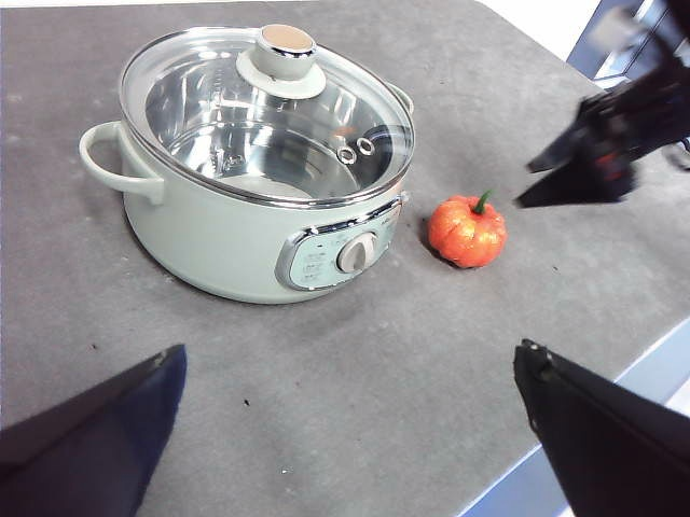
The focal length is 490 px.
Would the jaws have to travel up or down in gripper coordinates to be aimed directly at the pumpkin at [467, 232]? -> down
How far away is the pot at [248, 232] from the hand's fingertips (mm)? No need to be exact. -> 233
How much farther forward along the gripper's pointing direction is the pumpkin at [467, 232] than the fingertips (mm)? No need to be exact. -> 365
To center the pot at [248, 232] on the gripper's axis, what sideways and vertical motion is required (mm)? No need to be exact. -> 74 to the left, then 32 down
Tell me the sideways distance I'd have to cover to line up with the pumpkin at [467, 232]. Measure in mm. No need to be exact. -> 117 to the right
